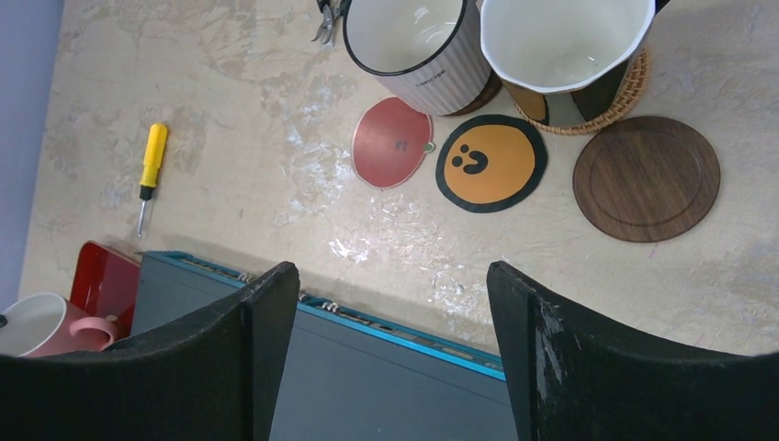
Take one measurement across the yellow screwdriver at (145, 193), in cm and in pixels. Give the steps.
Physical size ≈ 14.8 cm
Opposite edges: (137, 233), (160, 123)
Size in the image = √((160 − 137)² + (233 − 123)²) = 112 px
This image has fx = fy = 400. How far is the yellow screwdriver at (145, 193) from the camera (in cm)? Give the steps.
Depth = focal length × physical size ÷ size in the image = 400 × 14.8 ÷ 112 = 52.9 cm
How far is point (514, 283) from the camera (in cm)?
11.8
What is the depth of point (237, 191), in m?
0.456
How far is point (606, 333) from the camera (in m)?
0.080
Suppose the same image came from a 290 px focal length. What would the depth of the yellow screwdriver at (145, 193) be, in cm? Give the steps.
Depth = focal length × physical size ÷ size in the image = 290 × 14.8 ÷ 112 = 38.3 cm
